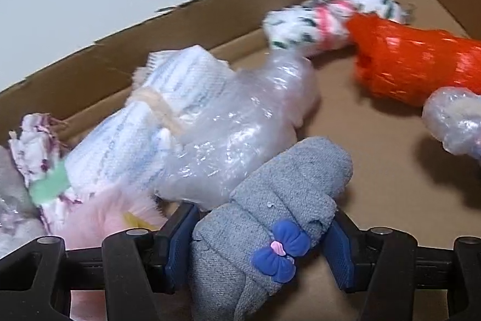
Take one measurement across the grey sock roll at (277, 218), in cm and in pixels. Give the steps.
True size: about 7.4 cm
Edge pixels: (192, 301), (346, 152)
Size in pixels = sqrt((346 - 192)^2 + (301 - 152)^2) = 214 px
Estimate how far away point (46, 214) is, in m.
0.15
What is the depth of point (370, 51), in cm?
18.4
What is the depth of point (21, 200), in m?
0.16
